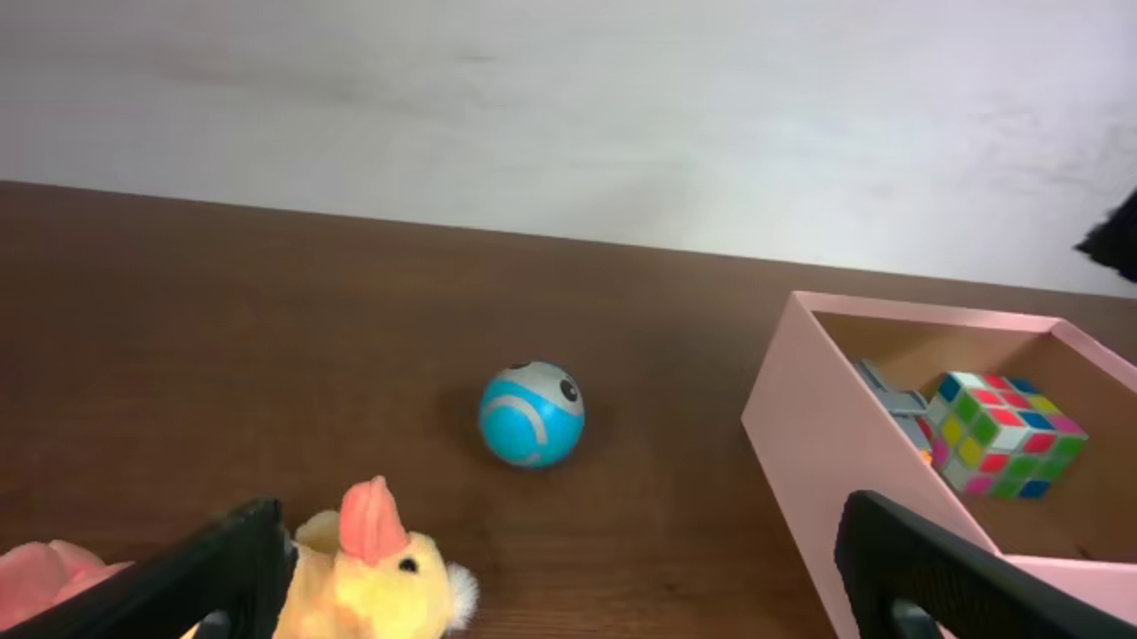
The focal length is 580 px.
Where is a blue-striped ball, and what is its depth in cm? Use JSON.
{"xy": [530, 418], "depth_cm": 29.7}
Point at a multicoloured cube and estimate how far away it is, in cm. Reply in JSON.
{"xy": [1008, 442], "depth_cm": 33.6}
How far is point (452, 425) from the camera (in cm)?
35.0
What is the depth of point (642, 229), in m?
0.63
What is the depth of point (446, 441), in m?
0.34
